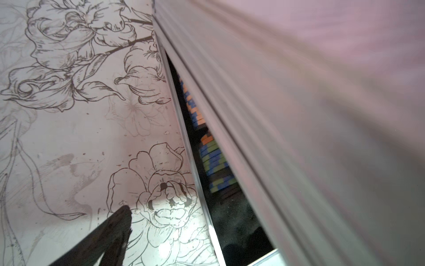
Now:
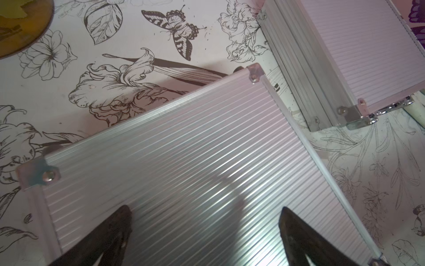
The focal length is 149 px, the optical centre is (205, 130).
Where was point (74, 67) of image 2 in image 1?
out of view
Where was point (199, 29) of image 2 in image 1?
out of view
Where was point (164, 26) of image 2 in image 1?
out of view
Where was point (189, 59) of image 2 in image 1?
out of view
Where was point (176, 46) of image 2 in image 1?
out of view
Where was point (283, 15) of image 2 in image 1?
out of view
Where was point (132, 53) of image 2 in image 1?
out of view
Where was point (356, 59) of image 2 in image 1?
out of view
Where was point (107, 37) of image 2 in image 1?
out of view
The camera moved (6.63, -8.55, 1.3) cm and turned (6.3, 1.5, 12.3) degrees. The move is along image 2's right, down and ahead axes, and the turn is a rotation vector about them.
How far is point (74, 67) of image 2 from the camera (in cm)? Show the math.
Same point in image 1: out of view, so can't triangulate
Depth by eye ≈ 17.5 cm
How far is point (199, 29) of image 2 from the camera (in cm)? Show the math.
Same point in image 1: out of view, so can't triangulate
Depth by eye ≈ 23.0 cm
